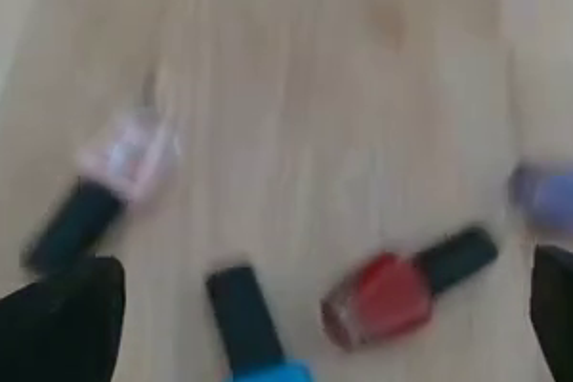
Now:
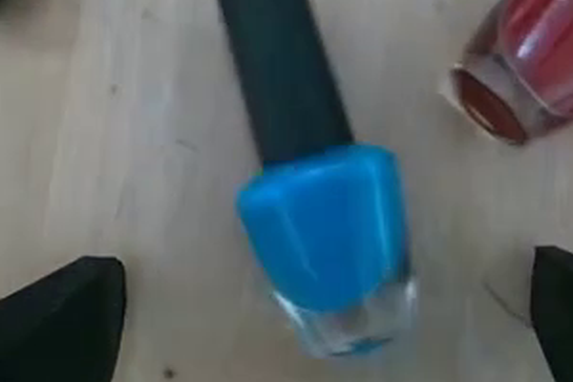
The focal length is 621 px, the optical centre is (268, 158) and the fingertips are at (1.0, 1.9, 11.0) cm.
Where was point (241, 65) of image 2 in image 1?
[219, 320]
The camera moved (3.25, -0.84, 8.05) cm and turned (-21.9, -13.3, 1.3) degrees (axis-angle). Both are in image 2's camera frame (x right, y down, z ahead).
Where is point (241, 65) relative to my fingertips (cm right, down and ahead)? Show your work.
In image 1: (219, 320)
Lens distortion: small
With the camera's turn undone = (219, 320) rotated by (21.9, 13.3, -1.3) degrees = (366, 77)
Shift in x = 366 - 241 = 125 px
Pixels from centre = 366 - 268 = 98 px
Depth = (focal length * move right - pixels from centre * move ahead) / shift = (621 * 3.25 - 98 * 8.05) / 125 = (2018.25 - 788.9) / 125 = 1229.35 / 125 = 9.8 cm
Right of the camera = (x - centre x) * depth / focal length = (241 - 268) * 9.8 / 621 = -0.4 cm
Down from the camera = (y - centre y) * depth / focal length = (65 - 158) * 9.8 / 621 = -1.5 cm
Offset = (right, down, depth) - fingertips = (-0.4, -1.5, 9.8) - (1.0, 1.9, 11.0) = (-1.4, -3.4, -1.2) cm
Would the fingertips close on that exact spot? no
